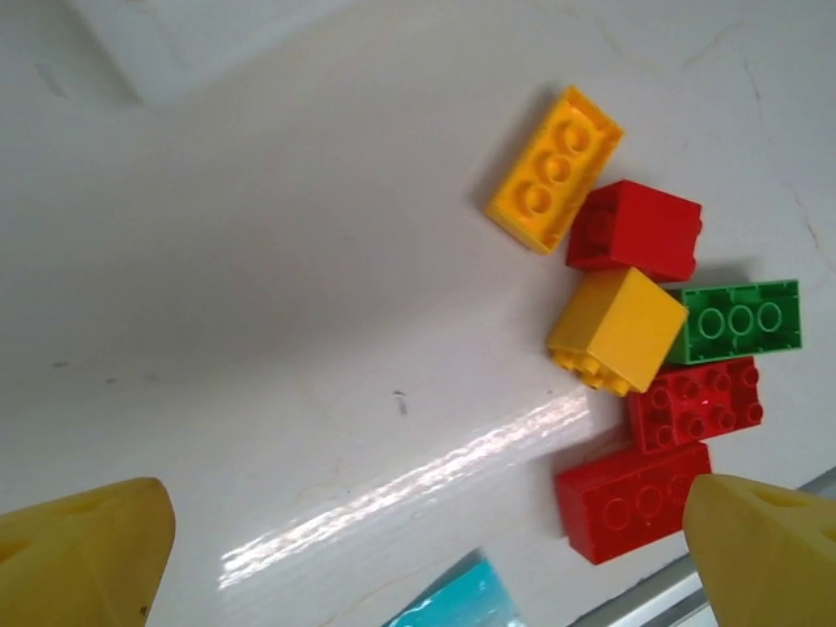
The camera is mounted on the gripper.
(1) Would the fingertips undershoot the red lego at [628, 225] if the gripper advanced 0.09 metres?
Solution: Yes.
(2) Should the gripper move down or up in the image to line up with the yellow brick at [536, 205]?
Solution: Up.
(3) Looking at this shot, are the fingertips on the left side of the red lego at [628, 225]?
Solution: Yes.
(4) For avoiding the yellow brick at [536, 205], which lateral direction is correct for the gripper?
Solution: Left.
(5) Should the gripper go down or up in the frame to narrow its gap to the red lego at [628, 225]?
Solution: Up.
